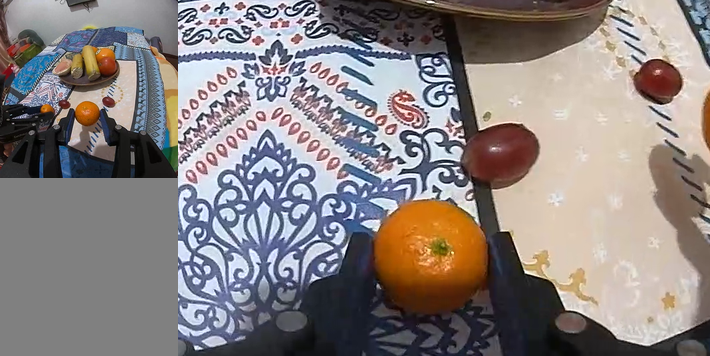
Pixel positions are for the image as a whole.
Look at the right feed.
Exceeds 55 millimeters in width: the small mandarin at <431, 256>?
A) No
B) Yes
=> A)
Please identify which of the patterned tablecloth at <274, 137> and the small mandarin at <431, 256> is nearest the camera.
A) the patterned tablecloth
B) the small mandarin
=> B)
